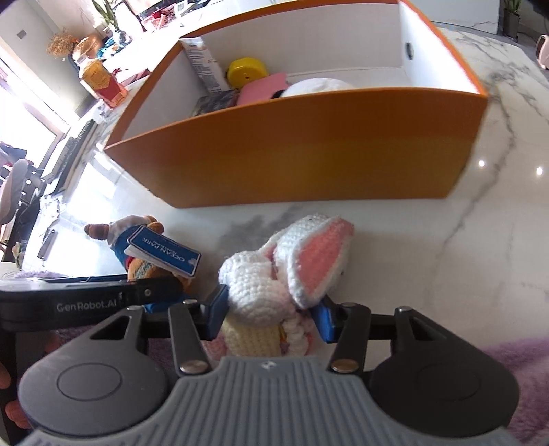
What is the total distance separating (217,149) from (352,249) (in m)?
0.137

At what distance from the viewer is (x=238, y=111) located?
0.148 m

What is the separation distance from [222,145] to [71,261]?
361mm

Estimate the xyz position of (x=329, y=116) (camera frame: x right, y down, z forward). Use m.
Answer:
(0.033, -0.072, 0.143)

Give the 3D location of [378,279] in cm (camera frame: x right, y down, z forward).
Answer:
(8.3, 3.7, 19.4)

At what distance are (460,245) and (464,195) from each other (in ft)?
0.174

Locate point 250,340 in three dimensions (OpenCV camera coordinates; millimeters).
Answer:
(-12, 53, 119)

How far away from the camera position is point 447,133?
0.131 m

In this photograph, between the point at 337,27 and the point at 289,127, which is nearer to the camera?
the point at 289,127

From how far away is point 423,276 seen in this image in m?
0.183

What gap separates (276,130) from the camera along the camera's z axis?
162 mm

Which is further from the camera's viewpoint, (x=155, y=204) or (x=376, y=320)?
(x=155, y=204)

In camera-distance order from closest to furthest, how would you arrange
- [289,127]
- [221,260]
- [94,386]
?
[94,386], [289,127], [221,260]

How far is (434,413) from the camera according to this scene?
0.036 meters

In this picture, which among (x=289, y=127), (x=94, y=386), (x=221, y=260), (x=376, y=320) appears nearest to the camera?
(x=94, y=386)

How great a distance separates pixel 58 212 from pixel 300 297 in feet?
1.912

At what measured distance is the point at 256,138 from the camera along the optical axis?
0.170 meters

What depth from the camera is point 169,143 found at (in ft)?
0.592

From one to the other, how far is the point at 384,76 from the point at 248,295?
33.8 cm

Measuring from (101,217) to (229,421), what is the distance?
41.7 centimetres

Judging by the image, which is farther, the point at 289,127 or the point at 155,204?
the point at 155,204

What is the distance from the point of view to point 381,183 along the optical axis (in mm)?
198

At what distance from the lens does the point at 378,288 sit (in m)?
0.191
